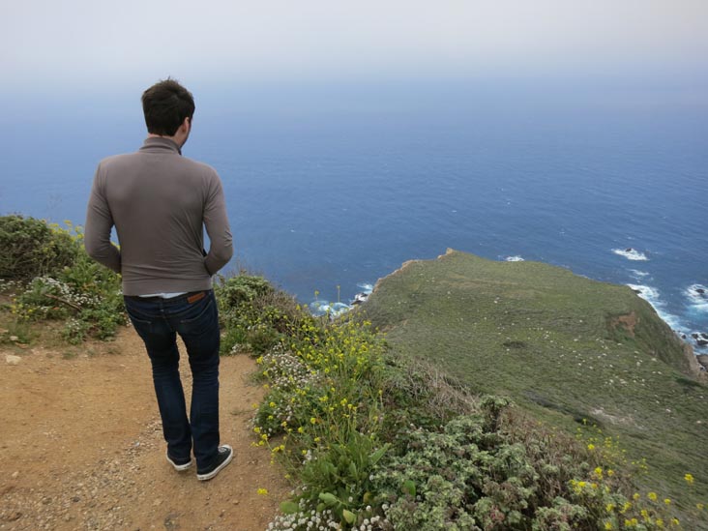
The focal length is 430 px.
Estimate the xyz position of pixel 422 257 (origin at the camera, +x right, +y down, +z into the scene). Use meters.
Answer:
(12.68, -1.44, 79.44)

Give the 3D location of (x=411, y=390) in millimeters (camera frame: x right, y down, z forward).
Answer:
(633, 1373, 4699)

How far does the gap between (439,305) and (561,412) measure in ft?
60.0

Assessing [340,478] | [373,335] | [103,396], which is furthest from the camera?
[373,335]

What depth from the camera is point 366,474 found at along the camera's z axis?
327 cm

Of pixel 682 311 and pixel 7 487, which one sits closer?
pixel 7 487

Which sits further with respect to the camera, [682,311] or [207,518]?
[682,311]

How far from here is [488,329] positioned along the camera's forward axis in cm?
2700

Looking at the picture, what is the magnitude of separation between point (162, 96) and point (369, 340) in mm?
4137

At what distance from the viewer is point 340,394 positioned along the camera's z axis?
171 inches

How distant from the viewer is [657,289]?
201 ft

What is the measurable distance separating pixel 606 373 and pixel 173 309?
21419 mm

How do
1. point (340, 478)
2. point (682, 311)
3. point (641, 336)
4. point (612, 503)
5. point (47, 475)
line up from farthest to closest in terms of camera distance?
point (682, 311), point (641, 336), point (47, 475), point (340, 478), point (612, 503)

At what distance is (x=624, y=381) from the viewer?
1881 cm

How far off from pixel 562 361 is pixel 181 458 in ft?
68.3

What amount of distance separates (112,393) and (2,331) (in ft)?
6.91

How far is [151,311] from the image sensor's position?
3109mm

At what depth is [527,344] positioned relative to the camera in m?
23.4

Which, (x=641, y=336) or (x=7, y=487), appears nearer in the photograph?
(x=7, y=487)

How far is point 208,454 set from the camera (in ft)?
12.5

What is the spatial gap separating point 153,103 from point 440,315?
1138 inches

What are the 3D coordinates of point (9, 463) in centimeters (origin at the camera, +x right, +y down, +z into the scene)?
(-316, 182, 392)

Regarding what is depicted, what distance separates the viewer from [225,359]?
6492 millimetres
